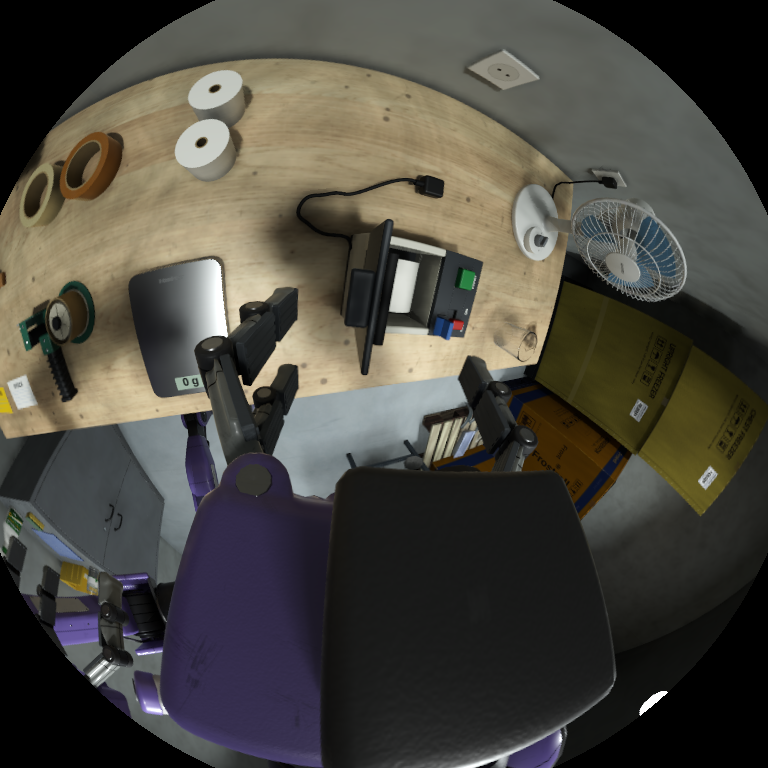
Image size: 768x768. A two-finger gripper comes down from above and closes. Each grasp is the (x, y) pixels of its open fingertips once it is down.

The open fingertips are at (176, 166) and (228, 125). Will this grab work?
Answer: Yes

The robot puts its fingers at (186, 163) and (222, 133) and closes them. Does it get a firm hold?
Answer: No

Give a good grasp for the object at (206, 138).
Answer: [[179, 171], [235, 131]]

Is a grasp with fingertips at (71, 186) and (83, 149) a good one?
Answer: No

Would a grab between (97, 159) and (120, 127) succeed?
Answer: Yes

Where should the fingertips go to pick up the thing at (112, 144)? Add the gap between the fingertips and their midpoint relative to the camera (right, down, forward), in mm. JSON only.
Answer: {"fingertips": [[76, 214], [87, 174]], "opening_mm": 67, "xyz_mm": [-468, -294, 88]}

